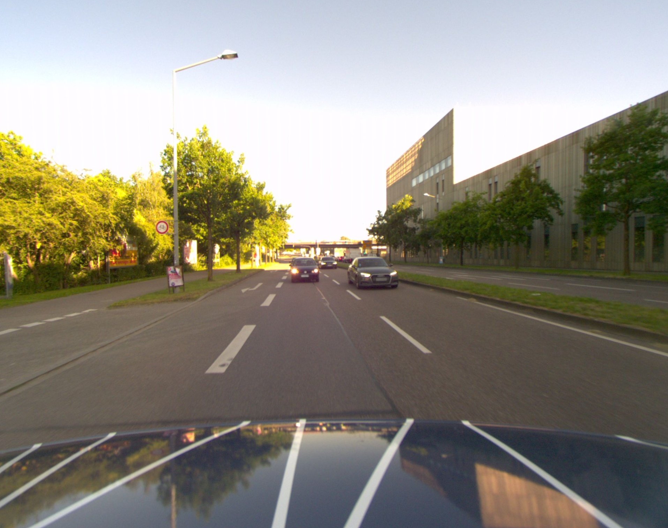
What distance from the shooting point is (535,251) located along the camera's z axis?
39.3m

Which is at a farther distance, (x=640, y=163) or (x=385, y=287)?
(x=640, y=163)

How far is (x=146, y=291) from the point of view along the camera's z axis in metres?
14.7

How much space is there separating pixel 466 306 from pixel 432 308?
3.31ft

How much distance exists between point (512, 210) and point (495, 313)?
25135mm

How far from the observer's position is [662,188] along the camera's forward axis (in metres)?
19.2

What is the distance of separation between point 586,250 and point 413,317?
3281cm

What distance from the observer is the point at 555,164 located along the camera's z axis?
36.3 metres

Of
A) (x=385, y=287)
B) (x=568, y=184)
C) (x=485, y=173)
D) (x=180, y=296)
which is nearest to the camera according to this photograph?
(x=180, y=296)

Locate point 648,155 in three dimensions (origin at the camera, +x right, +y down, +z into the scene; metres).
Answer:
(20.15, -7.05, 22.68)

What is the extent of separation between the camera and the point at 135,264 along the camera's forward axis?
24.5 m

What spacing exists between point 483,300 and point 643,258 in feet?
88.6

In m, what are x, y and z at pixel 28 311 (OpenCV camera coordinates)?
(-10.06, 1.57, 9.46)

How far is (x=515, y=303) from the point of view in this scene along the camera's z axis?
346 inches

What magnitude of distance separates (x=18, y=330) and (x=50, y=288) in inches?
480

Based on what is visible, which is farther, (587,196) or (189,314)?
(587,196)

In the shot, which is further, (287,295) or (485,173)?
(485,173)

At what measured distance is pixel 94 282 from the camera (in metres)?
19.9

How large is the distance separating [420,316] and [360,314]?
5.12ft

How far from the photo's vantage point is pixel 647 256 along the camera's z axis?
27674mm

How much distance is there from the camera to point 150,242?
2524cm

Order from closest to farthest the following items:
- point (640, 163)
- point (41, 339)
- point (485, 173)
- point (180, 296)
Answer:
1. point (41, 339)
2. point (180, 296)
3. point (640, 163)
4. point (485, 173)

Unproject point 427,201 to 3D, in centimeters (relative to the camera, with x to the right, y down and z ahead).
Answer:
(1900, -1287, 6819)
